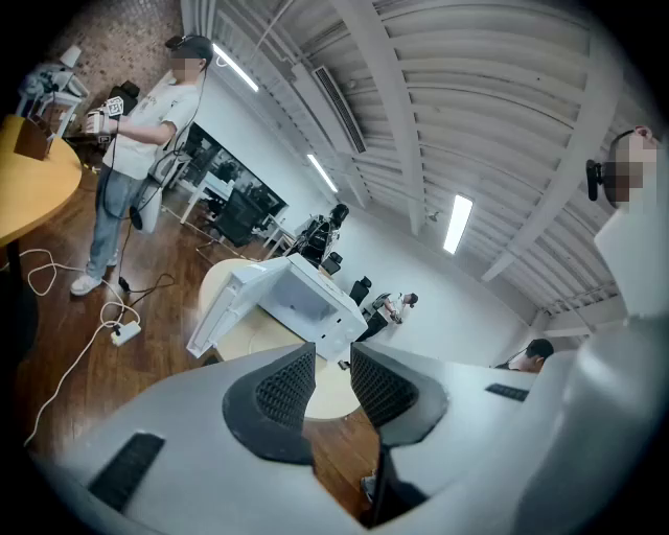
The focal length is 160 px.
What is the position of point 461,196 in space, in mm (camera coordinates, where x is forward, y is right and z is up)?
(1220, 1224, 696)

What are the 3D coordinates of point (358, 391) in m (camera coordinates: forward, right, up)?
(0.091, 0.015, -0.084)

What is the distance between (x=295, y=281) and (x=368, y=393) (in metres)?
0.77

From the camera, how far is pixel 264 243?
13.301 ft

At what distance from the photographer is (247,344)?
433 mm

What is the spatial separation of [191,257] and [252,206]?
1.03 meters

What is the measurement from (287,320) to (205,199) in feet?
10.38

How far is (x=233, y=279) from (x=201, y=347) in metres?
0.22

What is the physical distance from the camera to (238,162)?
2.94 metres

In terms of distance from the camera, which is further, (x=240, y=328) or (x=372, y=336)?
(x=372, y=336)

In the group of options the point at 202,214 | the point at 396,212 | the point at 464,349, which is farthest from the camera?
the point at 396,212

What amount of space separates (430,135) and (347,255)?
2903 millimetres

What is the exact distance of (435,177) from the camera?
76.42 inches

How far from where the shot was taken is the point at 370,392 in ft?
0.26

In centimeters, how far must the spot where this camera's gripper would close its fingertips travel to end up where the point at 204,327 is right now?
34.6

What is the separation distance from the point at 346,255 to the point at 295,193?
7.575ft

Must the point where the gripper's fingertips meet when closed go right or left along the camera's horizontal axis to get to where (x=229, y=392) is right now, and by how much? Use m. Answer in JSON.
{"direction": "left", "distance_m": 0.049}

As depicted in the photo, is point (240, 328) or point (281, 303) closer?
point (240, 328)

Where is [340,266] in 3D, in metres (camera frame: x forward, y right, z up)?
(3.543, 0.105, 0.030)

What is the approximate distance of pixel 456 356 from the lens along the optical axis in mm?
2164

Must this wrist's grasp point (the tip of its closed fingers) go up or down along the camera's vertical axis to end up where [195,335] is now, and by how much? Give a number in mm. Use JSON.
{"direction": "down", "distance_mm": 99}

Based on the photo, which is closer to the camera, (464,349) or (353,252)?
(464,349)

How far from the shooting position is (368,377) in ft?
0.27

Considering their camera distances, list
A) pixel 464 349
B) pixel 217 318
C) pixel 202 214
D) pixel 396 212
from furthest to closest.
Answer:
1. pixel 396 212
2. pixel 202 214
3. pixel 464 349
4. pixel 217 318

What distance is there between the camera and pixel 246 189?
3404 millimetres

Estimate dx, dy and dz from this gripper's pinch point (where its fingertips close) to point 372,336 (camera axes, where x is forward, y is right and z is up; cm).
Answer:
(285.9, 73.2, -132.3)

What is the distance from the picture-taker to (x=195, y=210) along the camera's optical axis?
2.43 meters
